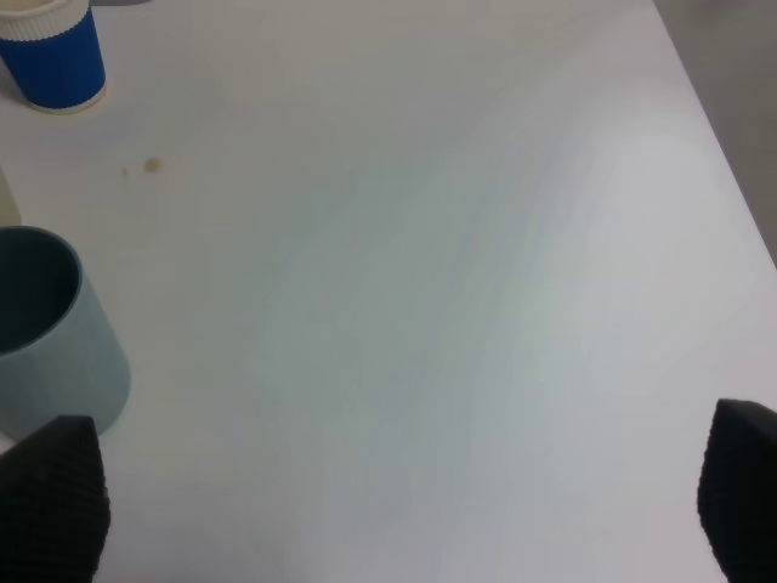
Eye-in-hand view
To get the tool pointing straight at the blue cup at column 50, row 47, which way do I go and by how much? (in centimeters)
Move 21.3 centimeters left and 4.1 centimeters up.
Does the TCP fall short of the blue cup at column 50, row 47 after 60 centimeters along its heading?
no
